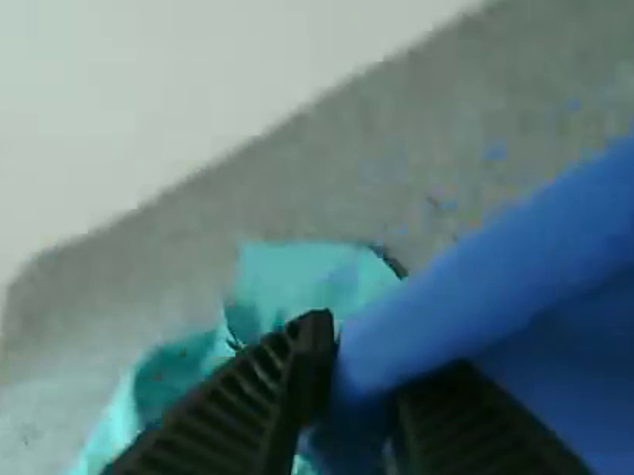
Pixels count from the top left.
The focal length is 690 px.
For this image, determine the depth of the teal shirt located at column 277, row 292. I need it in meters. About 0.464 metres.
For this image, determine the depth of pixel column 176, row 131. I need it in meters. About 0.584 metres.
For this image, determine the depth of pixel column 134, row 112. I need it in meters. About 0.561 metres.
